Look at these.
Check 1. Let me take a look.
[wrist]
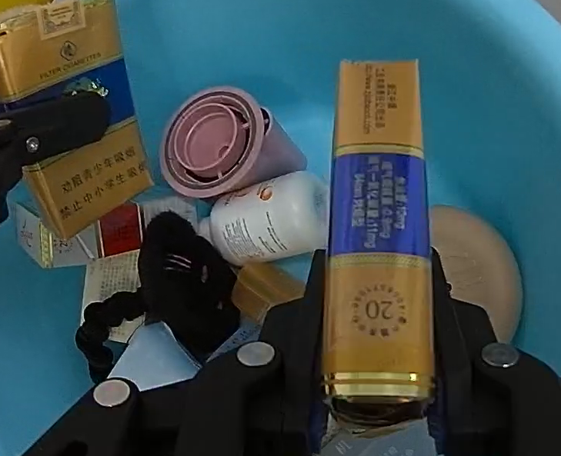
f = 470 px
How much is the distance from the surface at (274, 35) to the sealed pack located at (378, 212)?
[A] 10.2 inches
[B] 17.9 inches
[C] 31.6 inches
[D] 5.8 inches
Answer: D
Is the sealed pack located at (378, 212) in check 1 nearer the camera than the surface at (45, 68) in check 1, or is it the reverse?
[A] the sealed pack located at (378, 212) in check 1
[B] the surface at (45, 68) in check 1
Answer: A
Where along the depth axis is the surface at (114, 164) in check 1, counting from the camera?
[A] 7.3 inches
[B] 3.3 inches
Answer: A
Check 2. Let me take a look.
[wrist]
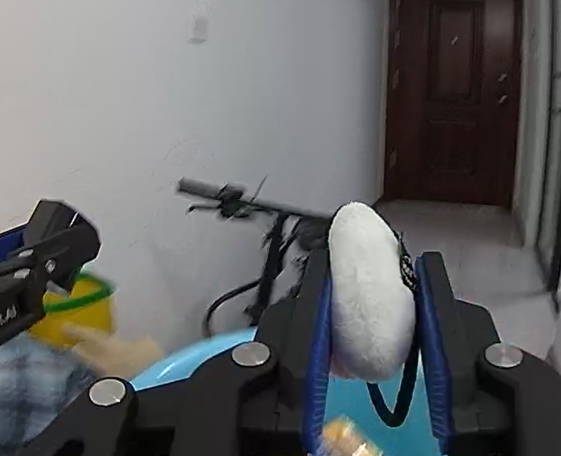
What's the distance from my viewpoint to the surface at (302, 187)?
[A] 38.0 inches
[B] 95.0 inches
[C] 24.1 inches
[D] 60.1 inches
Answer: B
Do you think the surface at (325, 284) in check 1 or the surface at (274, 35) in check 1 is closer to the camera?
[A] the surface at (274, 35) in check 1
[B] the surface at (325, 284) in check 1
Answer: B
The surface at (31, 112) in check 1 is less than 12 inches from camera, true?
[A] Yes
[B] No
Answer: A
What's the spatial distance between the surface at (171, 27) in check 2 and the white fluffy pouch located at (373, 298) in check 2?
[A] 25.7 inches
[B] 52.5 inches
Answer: B
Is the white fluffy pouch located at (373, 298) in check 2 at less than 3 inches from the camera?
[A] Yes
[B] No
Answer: B
